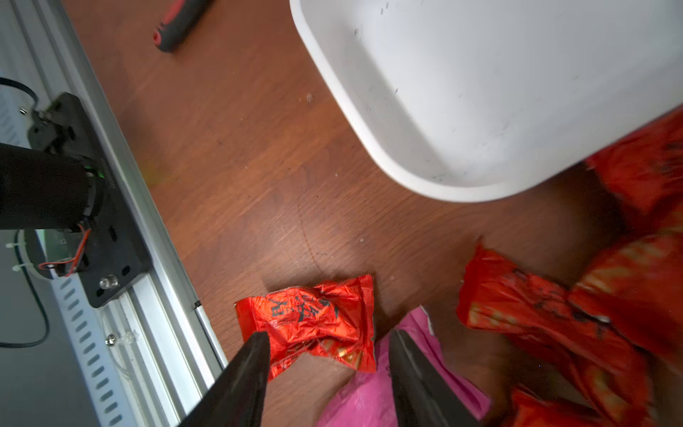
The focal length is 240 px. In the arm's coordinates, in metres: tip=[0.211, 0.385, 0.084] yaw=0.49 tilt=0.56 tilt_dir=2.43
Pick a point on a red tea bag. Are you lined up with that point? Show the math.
Red tea bag: pixel (313, 317)
Where the gripper would land: (353, 299)
Gap right in the image ≈ -0.024 m
Gap up in the image ≈ -0.010 m
Image right, in the arm's axes = (cos(yaw), sin(yaw)) = (cos(0.49), sin(0.49)) = (0.882, 0.471)
Image up, in the arm's axes = (-sin(yaw), cos(yaw)) = (-0.471, 0.882)
Move = gap right · image right + gap up · image up = -0.024 · (0.882, 0.471) + (-0.010) · (-0.471, 0.882) = (-0.016, -0.020) m
Target = tip + move = (0.211, 0.385) + (-0.016, -0.020) = (0.195, 0.365) m
Length of the move = √((-0.016)² + (-0.020)²) = 0.026 m
Lined up (within 0.02 m)? 0.026 ≥ 0.02, so no
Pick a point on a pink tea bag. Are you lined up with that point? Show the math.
Pink tea bag: pixel (369, 399)
Where the gripper would land: (353, 299)
Gap right in the image ≈ 0.012 m
Gap up in the image ≈ -0.048 m
Image right, in the arm's axes = (cos(yaw), sin(yaw)) = (cos(0.49), sin(0.49)) = (0.882, 0.471)
Image up, in the arm's axes = (-sin(yaw), cos(yaw)) = (-0.471, 0.882)
Move = gap right · image right + gap up · image up = 0.012 · (0.882, 0.471) + (-0.048) · (-0.471, 0.882) = (0.033, -0.037) m
Target = tip + move = (0.211, 0.385) + (0.033, -0.037) = (0.244, 0.348) m
Length of the move = √(0.033² + (-0.037)²) = 0.050 m
Lined up (within 0.02 m)? 0.050 ≥ 0.02, so no
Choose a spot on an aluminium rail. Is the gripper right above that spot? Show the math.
Aluminium rail: pixel (155, 258)
Where the gripper would land: (353, 299)
Gap right in the image ≈ -0.178 m
Gap up in the image ≈ 0.015 m
Image right, in the arm's axes = (cos(yaw), sin(yaw)) = (cos(0.49), sin(0.49)) = (0.882, 0.471)
Image up, in the arm's axes = (-sin(yaw), cos(yaw)) = (-0.471, 0.882)
Move = gap right · image right + gap up · image up = -0.178 · (0.882, 0.471) + 0.015 · (-0.471, 0.882) = (-0.164, -0.071) m
Target = tip + move = (0.211, 0.385) + (-0.164, -0.071) = (0.047, 0.314) m
Length of the move = √((-0.164)² + (-0.071)²) = 0.179 m
Lined up (within 0.02 m)? 0.179 ≥ 0.02, so no
